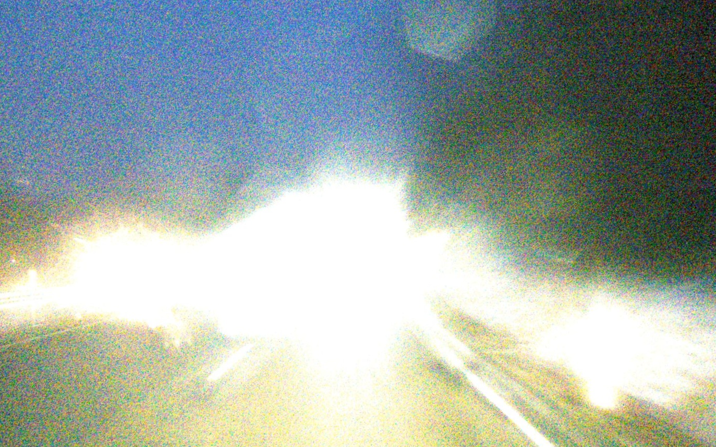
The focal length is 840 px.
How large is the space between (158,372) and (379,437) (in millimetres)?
4630

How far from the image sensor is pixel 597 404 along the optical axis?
8.83 m

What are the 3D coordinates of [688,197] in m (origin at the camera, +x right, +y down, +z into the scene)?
(6.03, -0.44, 15.36)

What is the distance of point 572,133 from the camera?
2510cm

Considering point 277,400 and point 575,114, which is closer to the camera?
point 277,400

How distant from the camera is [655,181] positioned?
1756 cm

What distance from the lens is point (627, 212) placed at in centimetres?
2088

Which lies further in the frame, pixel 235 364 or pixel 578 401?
pixel 235 364

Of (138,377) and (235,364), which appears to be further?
(235,364)

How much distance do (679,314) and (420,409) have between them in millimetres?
4794

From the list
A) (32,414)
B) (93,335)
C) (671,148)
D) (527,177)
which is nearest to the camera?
(32,414)

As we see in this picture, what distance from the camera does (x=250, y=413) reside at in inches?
318

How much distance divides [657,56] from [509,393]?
10.1 m

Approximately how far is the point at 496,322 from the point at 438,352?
5.10 m

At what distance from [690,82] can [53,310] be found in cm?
1316

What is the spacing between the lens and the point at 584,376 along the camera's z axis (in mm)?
8944

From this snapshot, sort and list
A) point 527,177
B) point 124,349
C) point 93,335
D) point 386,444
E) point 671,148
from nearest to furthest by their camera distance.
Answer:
point 386,444, point 124,349, point 93,335, point 671,148, point 527,177

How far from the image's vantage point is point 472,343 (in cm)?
1417

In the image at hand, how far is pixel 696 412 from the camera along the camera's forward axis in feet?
26.3

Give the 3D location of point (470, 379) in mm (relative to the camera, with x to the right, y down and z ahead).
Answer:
(1439, 1905, 10759)

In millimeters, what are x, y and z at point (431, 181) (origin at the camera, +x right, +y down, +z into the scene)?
(5375, -2968, 62255)

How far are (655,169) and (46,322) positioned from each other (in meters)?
13.0

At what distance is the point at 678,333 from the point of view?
35.4ft
